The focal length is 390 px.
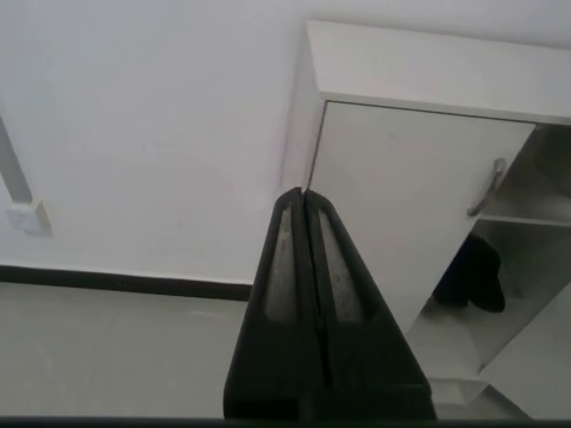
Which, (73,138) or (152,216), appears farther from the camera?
(152,216)

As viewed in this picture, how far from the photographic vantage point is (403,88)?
490 mm

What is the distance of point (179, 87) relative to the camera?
763 mm

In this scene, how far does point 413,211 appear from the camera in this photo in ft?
1.933

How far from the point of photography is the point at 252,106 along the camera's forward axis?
2.600 ft

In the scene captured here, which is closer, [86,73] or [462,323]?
[86,73]

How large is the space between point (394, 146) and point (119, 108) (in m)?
0.575

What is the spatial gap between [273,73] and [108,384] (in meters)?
0.881

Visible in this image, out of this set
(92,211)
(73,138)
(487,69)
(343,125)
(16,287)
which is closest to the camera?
(343,125)

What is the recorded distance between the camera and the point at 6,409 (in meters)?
0.869

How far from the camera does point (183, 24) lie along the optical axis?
68.9 centimetres

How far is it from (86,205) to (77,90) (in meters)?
0.308

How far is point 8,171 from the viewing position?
86.4cm

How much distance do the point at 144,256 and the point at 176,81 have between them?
1.768 ft

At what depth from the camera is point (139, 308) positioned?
1.146 m

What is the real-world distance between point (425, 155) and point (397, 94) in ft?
0.311

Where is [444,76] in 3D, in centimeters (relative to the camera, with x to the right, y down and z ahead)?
(21.9, -19.1, 54.5)

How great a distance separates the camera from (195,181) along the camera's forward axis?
915mm

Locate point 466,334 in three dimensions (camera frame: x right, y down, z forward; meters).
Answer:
(0.501, 0.334, 1.083)

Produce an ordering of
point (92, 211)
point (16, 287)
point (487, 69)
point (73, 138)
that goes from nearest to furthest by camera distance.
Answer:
point (487, 69) → point (73, 138) → point (92, 211) → point (16, 287)

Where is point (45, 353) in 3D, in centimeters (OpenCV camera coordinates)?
(-65.4, 38.1, 102.1)

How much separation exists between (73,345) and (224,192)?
620 millimetres

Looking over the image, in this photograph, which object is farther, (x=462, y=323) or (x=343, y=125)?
(x=462, y=323)
